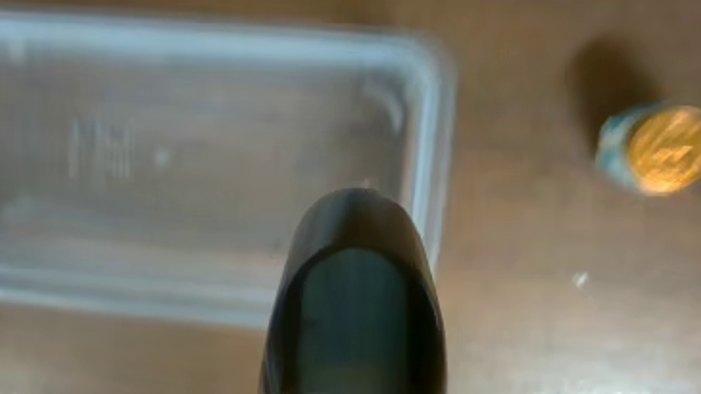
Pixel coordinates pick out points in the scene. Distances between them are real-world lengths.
As the crow flies, the spot at pixel (555,320) to the spot at pixel (469,304) is 2.1 in.
Relative to the camera, the spot at pixel (500,323) sits at a depth of 15.0 in.
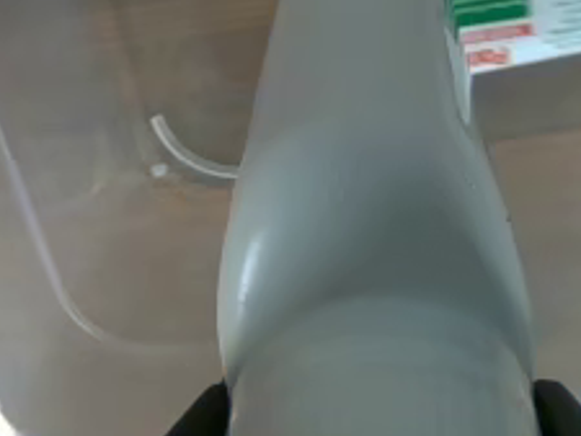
As the crow flies, the spot at pixel (143,9) to the spot at pixel (127,259) is 3.1 in.
Relative to the camera, the spot at pixel (406,370) sits at a depth of 3.0 in.
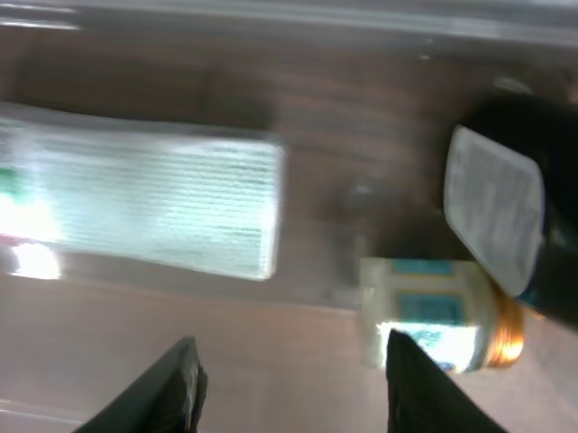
As the crow flies, the spot at pixel (367,140) to the spot at pixel (107,375) is 7.4 in.
Relative to the camera, the spot at pixel (127,48) sits at a depth of 5.7 in.
